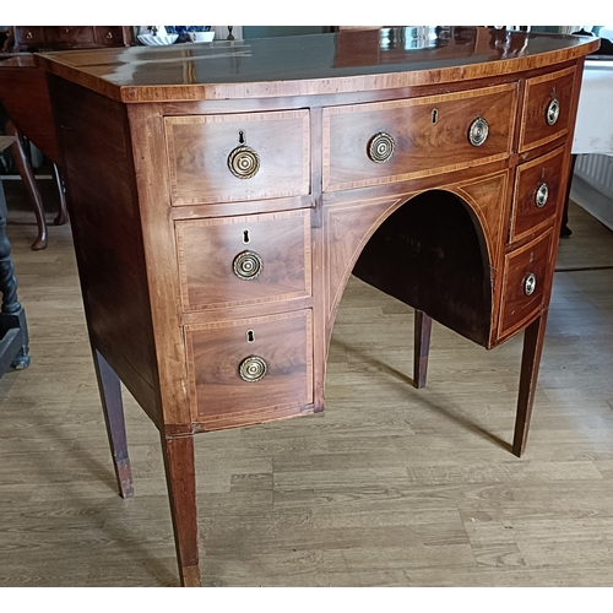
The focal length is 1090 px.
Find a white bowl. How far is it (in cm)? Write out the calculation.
Pixel: (157, 39)
Opposite edges: (139, 39), (178, 37)
Span in the image = sqrt((178 - 139)**2 + (39 - 37)**2) = 39 px
Physical span ~ 18.0 cm
Depth = focal length * physical span / span in the image = 1090 * 18.0 / 39 = 503.1 cm
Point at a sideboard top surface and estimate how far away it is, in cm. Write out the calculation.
Pixel: (310, 65)
Opposite edges: (41, 65), (595, 45)
Span in the image = sqrt((595 - 41)**2 + (65 - 45)**2) = 554 px
Physical span ~ 113.7 cm
Depth = focal length * physical span / span in the image = 1090 * 113.7 / 554 = 223.7 cm
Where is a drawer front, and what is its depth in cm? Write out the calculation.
Pixel: (415, 137)
Opposite edges: (324, 155), (515, 113)
Span in the image = sqrt((515 - 324)**2 + (155 - 113)**2) = 196 px
Physical span ~ 39.3 cm
Depth = focal length * physical span / span in the image = 1090 * 39.3 / 196 = 218.6 cm
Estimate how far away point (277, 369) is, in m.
2.254
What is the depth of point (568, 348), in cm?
354.2
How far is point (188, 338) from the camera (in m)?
2.164
